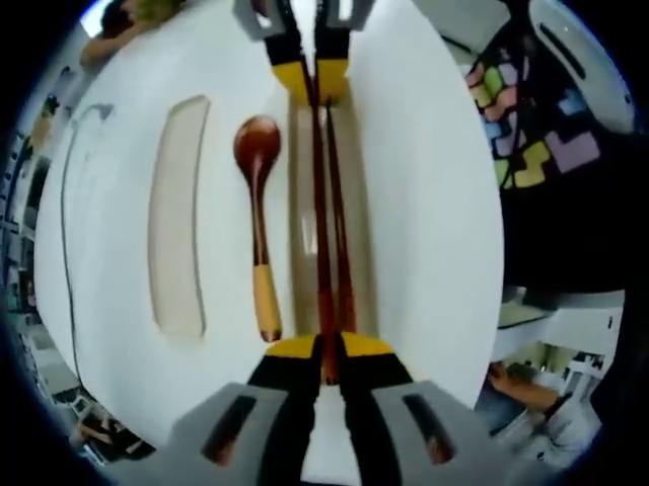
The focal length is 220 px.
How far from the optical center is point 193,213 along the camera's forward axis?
0.146 m

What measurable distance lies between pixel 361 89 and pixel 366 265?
16.5 cm

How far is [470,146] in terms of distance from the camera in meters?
0.163

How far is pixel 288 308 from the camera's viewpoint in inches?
5.48

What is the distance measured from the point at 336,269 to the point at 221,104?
0.194 meters

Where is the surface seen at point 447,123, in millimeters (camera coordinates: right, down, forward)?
(118, -118, 166)

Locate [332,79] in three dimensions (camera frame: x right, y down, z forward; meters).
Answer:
(0.001, -0.111, 0.116)

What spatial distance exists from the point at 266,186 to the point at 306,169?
3.3 cm

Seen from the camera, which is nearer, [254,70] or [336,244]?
[336,244]

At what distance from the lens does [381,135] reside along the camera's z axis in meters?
0.159

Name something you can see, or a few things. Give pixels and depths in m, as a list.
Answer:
- white worktop [437, 233]: 0.150 m
- wooden spoon [259, 204]: 0.145 m
- cutlery case [358, 204]: 0.149 m
- case lid [179, 218]: 0.144 m

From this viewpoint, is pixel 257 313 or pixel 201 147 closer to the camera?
pixel 257 313

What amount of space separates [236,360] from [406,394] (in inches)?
5.22

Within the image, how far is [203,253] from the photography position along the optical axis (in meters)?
0.142

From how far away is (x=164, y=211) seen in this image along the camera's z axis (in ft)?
0.475

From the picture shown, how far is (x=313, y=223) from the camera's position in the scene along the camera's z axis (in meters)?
0.147

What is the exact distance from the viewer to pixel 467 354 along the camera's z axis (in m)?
0.137

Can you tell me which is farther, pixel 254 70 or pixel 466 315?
pixel 254 70
